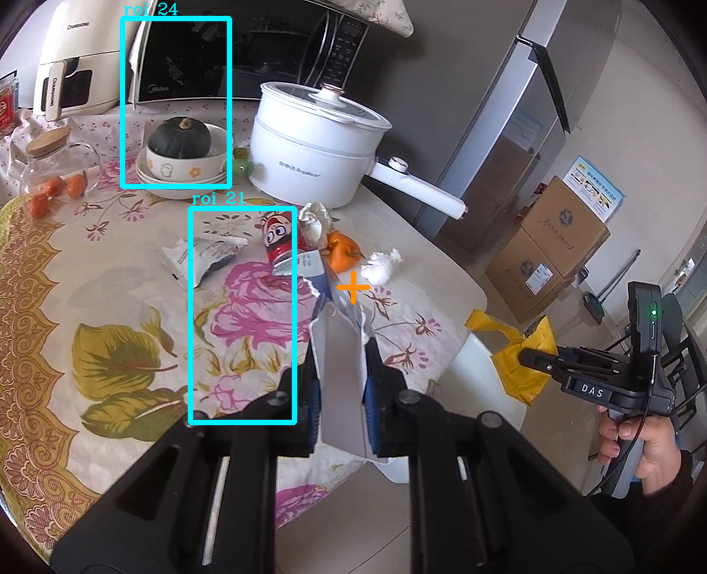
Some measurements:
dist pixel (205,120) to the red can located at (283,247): 14.8 inches.
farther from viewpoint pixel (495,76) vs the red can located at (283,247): Pixel (495,76).
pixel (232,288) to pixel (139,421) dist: 7.0 inches.
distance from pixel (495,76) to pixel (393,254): 18.9 inches.
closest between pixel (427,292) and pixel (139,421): Pixel (139,421).
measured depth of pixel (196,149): 12.9 inches.
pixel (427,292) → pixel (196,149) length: 16.3 inches.
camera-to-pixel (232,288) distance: 11.5 inches.
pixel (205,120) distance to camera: 17.0 inches.
